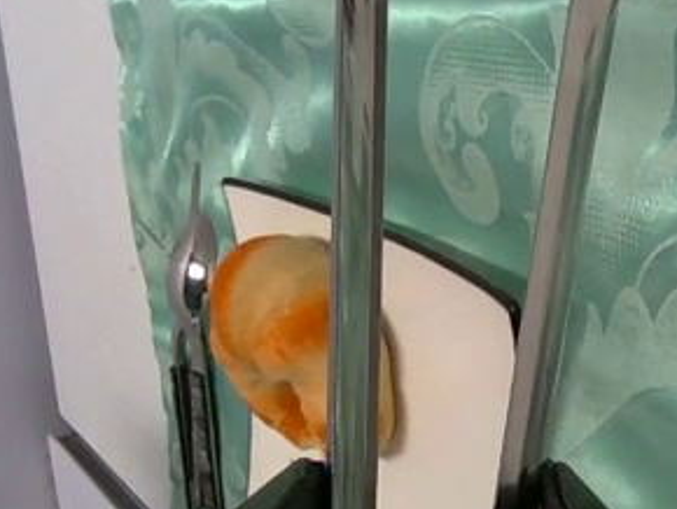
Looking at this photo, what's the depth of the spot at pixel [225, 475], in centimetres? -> 59.0cm.
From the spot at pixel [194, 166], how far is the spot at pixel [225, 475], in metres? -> I get 0.196m.
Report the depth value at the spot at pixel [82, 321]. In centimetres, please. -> The spot at pixel [82, 321] sits about 79.0cm away.
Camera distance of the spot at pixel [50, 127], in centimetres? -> Maybe 76.5cm.
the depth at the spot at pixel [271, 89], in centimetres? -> Looks like 44.6cm.
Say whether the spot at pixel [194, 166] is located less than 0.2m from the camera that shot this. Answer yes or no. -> No.
